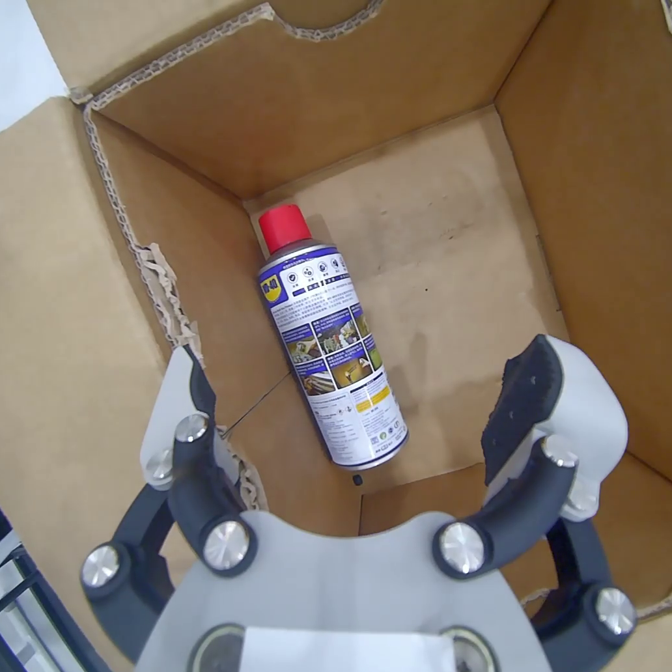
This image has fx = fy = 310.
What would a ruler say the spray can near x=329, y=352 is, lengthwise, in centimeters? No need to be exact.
19 cm.
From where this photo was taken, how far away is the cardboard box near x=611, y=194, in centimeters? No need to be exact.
16 cm.
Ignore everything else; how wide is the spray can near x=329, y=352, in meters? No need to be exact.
0.06 m.
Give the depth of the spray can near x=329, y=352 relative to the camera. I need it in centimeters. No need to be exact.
21 cm.
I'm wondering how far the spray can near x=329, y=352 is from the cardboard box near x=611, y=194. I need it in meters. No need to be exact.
0.19 m.
